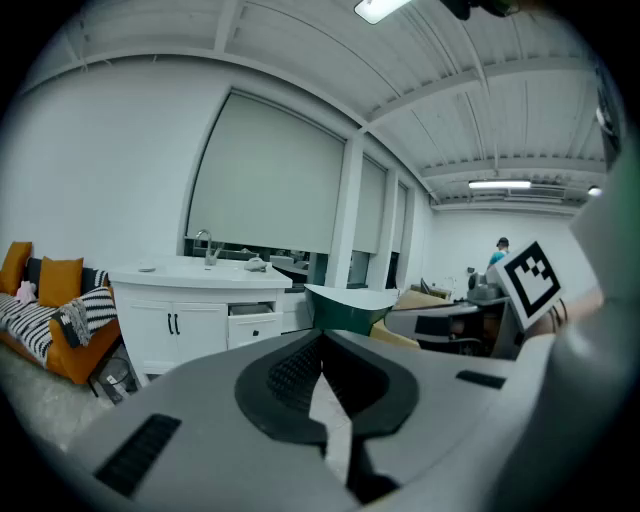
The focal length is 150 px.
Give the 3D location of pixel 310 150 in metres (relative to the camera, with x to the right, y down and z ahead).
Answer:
(-0.110, -1.288, 1.624)

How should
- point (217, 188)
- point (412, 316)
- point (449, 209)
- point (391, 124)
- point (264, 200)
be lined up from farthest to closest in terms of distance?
1. point (449, 209)
2. point (391, 124)
3. point (264, 200)
4. point (217, 188)
5. point (412, 316)

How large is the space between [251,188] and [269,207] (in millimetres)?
259

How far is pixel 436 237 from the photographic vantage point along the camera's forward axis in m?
3.49

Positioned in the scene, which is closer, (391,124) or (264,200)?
(264,200)

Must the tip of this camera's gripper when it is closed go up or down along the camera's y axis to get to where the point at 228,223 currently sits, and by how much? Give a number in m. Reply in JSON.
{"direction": "up", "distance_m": 0.354}

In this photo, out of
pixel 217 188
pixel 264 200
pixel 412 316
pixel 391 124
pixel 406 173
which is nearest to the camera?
pixel 412 316

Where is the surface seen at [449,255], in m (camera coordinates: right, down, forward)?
(3.355, -0.011, 3.204)

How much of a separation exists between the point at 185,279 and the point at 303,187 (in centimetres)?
145.7

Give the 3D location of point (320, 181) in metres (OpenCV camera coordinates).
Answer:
(0.011, -0.917, 1.748)

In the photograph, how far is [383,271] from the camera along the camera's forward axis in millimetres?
2374

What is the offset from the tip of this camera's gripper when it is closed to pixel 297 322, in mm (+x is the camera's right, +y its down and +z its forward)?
(-246, 668, 1436)

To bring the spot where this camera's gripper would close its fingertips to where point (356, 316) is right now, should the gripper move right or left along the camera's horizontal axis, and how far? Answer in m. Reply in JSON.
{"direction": "right", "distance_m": 0.275}

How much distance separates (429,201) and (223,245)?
4.58 metres

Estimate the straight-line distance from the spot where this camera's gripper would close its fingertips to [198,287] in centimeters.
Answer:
80.5

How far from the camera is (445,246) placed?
3.30 metres

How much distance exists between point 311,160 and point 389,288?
2.54 m

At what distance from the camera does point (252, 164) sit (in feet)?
4.27

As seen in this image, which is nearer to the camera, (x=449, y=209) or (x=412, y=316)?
(x=412, y=316)

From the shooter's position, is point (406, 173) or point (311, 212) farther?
point (406, 173)

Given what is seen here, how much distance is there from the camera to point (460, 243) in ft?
9.94

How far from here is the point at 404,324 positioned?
0.449 ft

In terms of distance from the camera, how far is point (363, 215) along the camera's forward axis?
7.308 feet

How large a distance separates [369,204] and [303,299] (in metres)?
1.76

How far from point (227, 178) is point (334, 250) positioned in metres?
1.41

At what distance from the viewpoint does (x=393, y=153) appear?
83.97 inches

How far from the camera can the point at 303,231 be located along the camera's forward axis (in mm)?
1698
